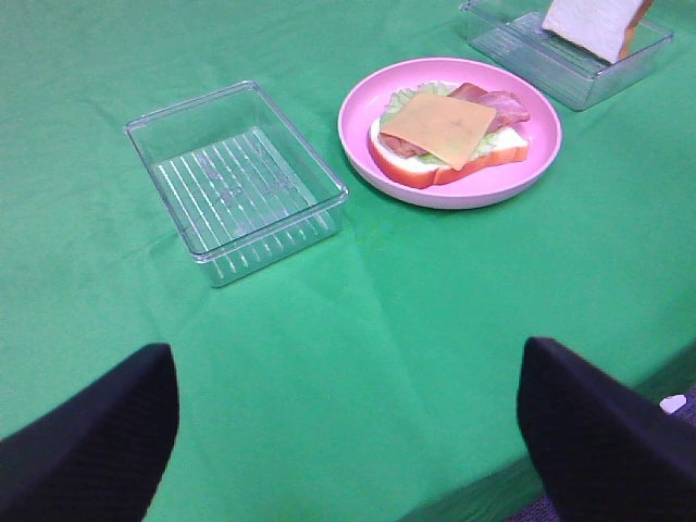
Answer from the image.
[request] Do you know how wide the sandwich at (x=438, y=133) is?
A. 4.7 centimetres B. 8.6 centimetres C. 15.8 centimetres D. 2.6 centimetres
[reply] C.
